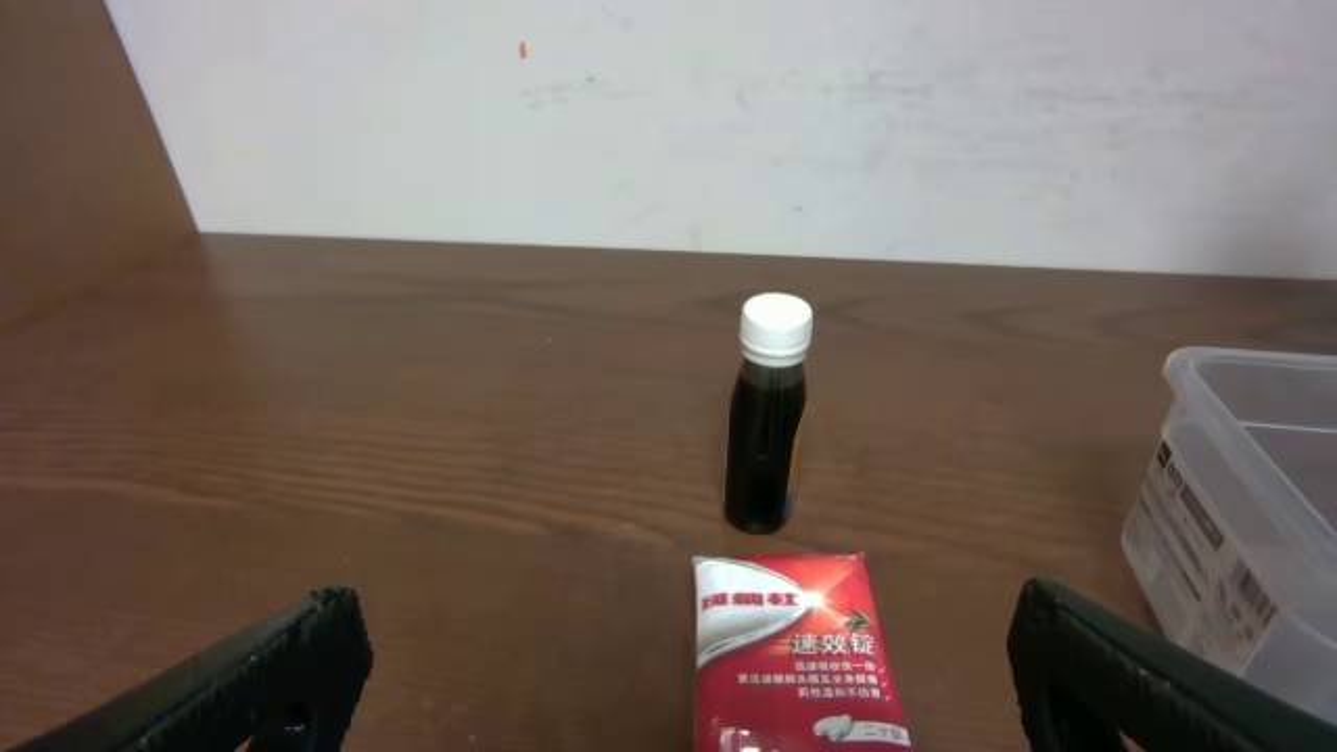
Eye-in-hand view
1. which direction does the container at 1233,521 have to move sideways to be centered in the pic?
Left
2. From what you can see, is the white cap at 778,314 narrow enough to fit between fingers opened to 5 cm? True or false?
True
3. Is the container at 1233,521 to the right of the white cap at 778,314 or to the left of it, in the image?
Right
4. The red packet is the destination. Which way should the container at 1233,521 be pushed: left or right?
Left
